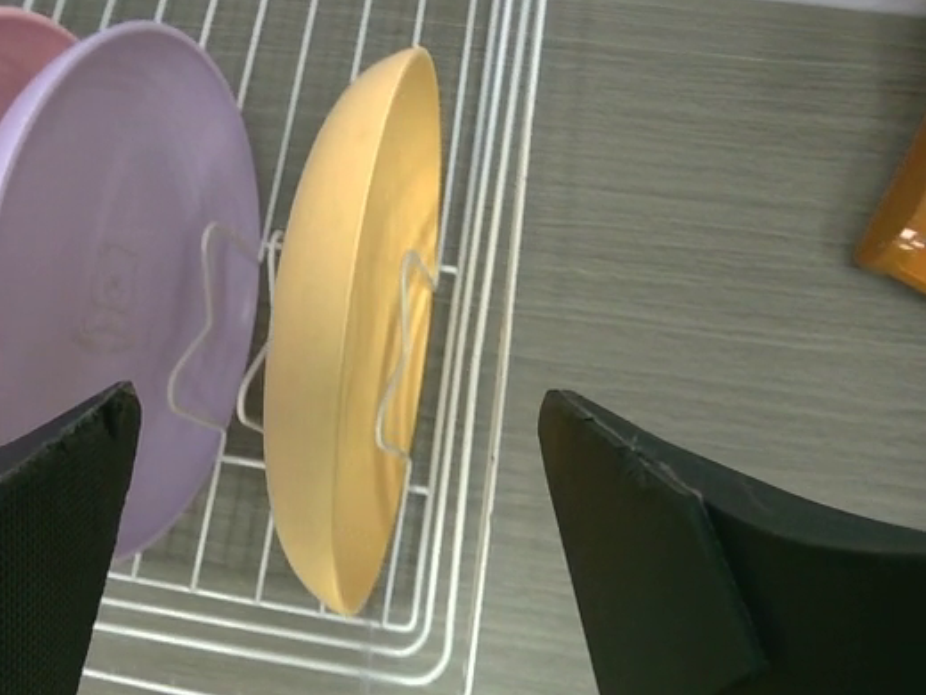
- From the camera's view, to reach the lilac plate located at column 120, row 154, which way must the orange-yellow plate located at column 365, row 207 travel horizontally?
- Left.
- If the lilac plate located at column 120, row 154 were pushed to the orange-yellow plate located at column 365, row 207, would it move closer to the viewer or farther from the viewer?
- Closer.
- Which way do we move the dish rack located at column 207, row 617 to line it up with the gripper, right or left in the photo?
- Right.
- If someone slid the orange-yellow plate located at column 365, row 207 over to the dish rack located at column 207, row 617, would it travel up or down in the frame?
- Down.
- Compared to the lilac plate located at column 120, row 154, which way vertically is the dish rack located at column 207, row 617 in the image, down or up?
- Down.
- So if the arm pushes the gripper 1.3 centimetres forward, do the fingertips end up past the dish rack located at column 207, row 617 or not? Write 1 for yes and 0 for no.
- 0
